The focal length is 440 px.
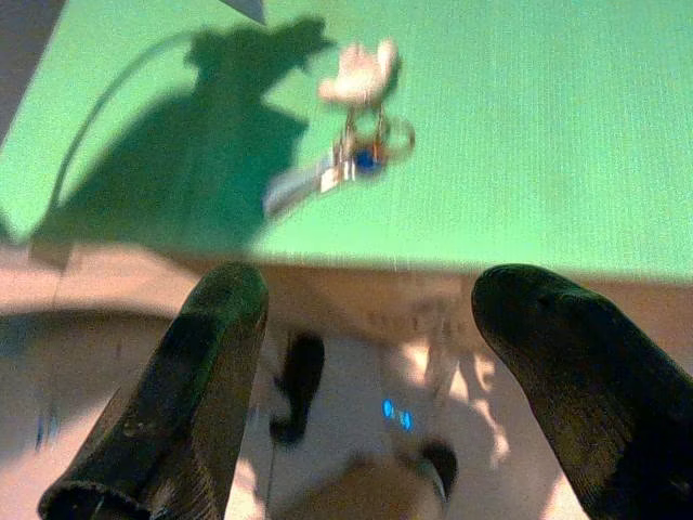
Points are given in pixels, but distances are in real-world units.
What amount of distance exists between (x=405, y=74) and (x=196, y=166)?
147 millimetres

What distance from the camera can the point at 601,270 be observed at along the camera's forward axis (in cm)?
20.6

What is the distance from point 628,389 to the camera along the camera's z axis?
0.198ft

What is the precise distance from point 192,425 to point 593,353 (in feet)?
0.20

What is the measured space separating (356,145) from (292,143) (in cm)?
4.2

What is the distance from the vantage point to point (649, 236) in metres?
0.20

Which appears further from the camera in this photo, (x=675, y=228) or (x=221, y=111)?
(x=221, y=111)

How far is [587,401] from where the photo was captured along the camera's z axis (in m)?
0.07

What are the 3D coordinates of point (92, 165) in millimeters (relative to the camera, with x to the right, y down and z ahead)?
(-180, -65, 309)

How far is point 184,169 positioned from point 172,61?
99 mm

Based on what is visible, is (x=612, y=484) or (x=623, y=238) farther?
(x=623, y=238)

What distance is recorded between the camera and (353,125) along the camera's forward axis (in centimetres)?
26.2

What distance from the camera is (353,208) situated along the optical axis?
0.810 ft

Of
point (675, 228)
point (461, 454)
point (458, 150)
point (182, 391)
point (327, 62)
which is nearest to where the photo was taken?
point (182, 391)

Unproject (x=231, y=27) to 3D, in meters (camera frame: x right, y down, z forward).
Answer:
(-0.085, -0.171, 0.323)

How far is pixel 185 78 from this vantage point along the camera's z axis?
0.32 m

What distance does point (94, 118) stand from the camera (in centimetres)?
32.5

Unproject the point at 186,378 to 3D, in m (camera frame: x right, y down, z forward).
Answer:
(-0.023, 0.018, 0.063)

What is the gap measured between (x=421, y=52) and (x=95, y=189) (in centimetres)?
23.8

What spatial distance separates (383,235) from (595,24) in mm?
175

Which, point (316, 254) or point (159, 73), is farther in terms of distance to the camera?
point (159, 73)

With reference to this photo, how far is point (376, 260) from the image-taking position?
0.24 m

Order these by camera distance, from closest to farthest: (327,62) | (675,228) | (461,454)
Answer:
(675,228) < (327,62) < (461,454)
